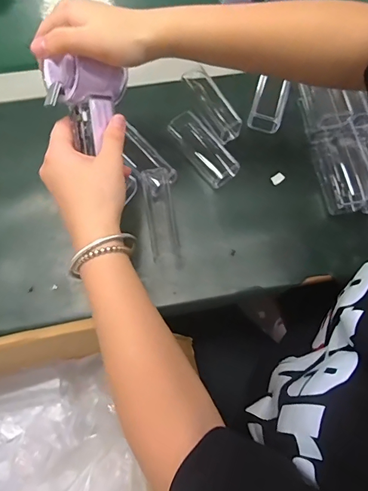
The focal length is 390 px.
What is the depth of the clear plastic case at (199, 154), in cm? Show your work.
Edges: (174, 117), (229, 180)
True size ≈ 10.5 cm
Apparent size = √((229 - 174)² + (180 - 117)²) = 84 px
Depth = focal length · true size / apparent size = 390 · 10.5 / 84 = 48.8 cm
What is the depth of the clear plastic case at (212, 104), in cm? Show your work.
Edges: (188, 71), (235, 138)
True size ≈ 10.5 cm
Apparent size = √((235 - 188)² + (138 - 71)²) = 82 px
Depth = focal length · true size / apparent size = 390 · 10.5 / 82 = 49.9 cm
